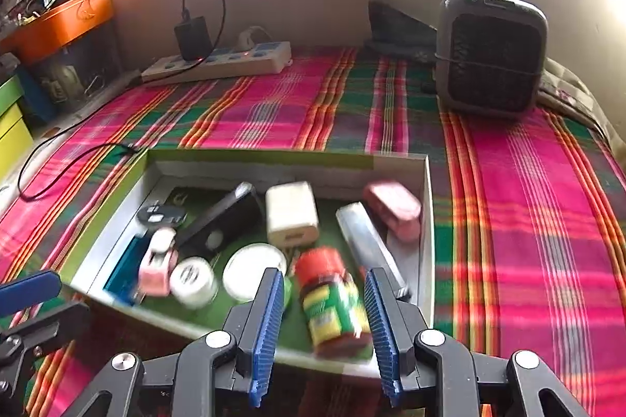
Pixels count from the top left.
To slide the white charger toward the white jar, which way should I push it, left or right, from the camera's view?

left

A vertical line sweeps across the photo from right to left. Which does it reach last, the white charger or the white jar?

the white jar

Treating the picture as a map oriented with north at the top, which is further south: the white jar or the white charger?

the white jar

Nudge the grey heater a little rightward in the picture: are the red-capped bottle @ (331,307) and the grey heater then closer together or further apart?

further apart

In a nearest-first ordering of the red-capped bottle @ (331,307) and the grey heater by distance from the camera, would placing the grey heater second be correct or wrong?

correct

